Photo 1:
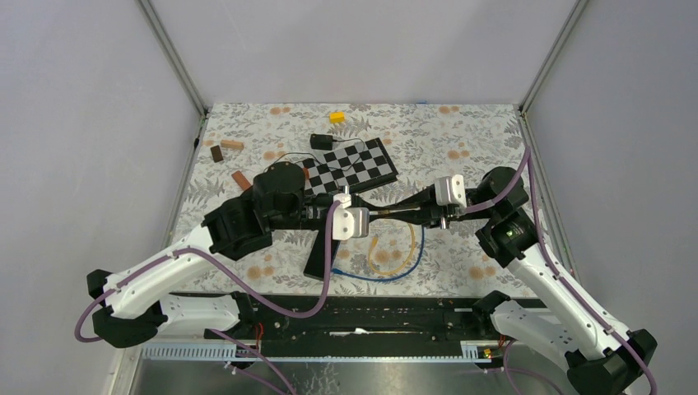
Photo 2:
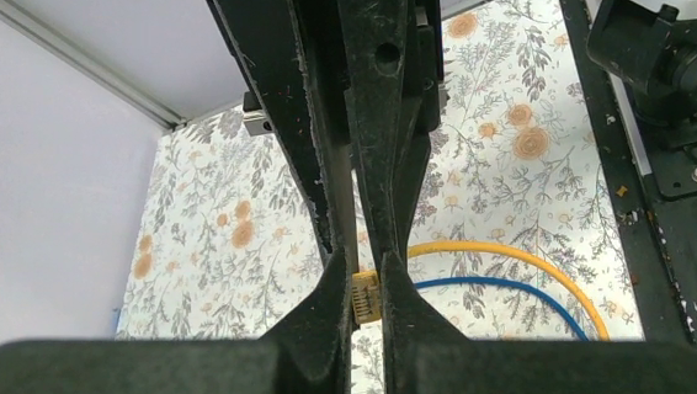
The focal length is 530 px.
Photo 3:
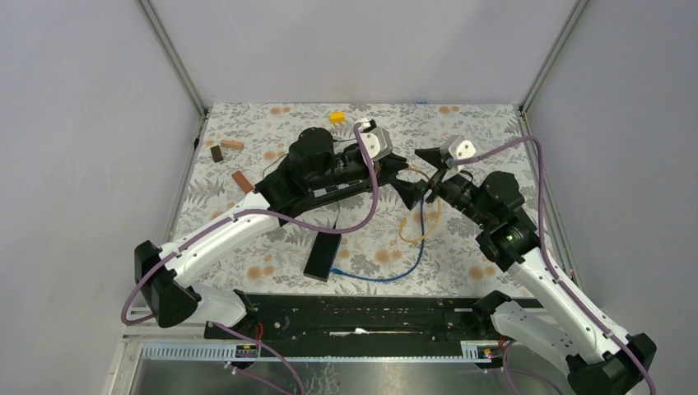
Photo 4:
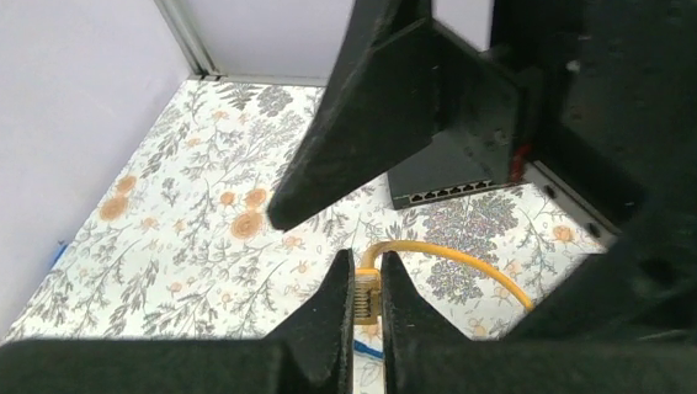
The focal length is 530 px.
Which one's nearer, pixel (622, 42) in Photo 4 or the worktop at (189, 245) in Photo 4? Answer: pixel (622, 42) in Photo 4
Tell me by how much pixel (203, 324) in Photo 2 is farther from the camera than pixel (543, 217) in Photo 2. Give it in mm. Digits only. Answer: 195
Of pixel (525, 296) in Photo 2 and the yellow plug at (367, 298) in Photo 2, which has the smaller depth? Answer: yellow plug at (367, 298) in Photo 2
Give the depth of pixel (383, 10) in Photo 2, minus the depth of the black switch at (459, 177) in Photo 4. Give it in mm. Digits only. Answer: -450
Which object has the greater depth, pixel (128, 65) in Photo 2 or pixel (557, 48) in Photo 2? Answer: pixel (128, 65) in Photo 2
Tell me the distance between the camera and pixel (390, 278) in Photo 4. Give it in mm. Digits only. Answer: 119
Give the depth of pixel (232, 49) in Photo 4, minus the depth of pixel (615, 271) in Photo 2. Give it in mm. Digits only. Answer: 404
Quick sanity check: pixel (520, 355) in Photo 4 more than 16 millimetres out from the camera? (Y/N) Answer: Y
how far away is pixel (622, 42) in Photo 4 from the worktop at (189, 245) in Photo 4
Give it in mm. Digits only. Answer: 599
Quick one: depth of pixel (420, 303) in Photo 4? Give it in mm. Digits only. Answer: 101
